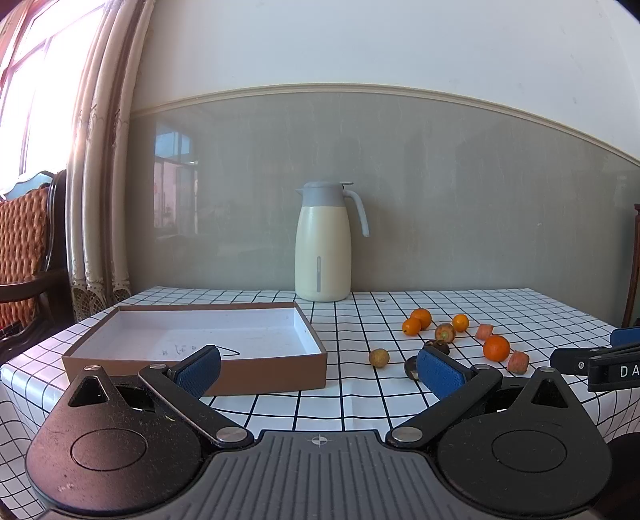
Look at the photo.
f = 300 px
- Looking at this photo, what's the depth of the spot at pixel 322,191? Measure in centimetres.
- 65.5 cm.
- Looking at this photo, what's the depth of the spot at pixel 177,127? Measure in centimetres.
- 73.9 cm.
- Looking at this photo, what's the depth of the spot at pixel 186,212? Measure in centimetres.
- 78.2 cm.
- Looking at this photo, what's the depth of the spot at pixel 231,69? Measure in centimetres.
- 71.2 cm.
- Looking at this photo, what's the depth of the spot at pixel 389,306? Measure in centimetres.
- 66.1 cm.
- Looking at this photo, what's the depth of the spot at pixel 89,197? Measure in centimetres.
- 62.9 cm.
